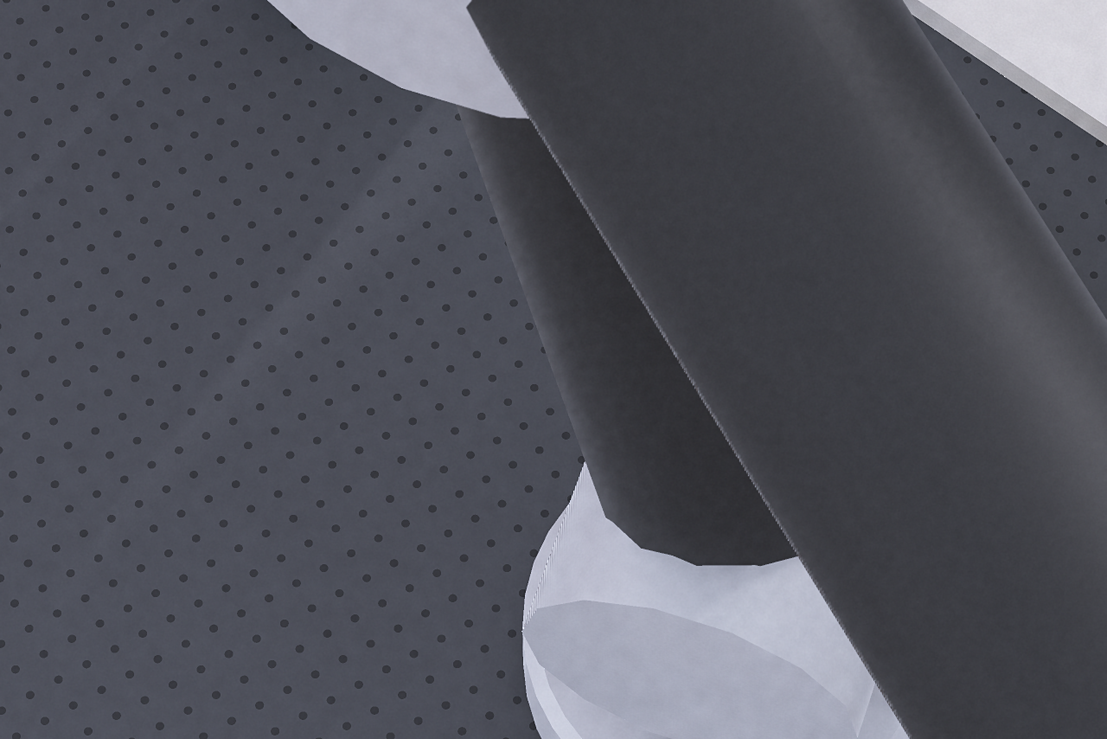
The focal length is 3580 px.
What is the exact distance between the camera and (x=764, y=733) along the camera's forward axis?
0.946m

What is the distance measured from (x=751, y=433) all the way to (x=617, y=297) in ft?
0.483

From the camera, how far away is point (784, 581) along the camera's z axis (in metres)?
0.901

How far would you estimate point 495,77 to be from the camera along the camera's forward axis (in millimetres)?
681

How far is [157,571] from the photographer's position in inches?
41.87

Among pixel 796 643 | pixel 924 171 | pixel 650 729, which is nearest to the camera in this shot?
pixel 924 171

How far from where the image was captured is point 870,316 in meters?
0.620

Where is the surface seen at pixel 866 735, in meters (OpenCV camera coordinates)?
(0.088, 0.103, 1.004)

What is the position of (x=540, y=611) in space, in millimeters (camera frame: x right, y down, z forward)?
(-3, 62, 922)

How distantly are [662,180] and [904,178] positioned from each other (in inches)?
1.69

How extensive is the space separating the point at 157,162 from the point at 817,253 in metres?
0.530

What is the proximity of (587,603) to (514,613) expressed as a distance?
15.3cm

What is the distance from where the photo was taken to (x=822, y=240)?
62.3cm

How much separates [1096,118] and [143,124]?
299 millimetres

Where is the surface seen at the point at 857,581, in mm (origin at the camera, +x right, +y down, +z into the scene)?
(53, 37, 629)

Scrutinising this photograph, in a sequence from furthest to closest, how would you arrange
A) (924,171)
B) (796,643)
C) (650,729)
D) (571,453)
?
1. (571,453)
2. (650,729)
3. (796,643)
4. (924,171)

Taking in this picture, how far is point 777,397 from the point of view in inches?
24.78

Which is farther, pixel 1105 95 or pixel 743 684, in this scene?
pixel 1105 95

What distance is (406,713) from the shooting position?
104.4 cm

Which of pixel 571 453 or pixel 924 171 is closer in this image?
pixel 924 171

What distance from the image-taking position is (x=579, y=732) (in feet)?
3.296

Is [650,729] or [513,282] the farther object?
[513,282]

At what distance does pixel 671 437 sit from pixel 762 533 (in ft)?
0.192
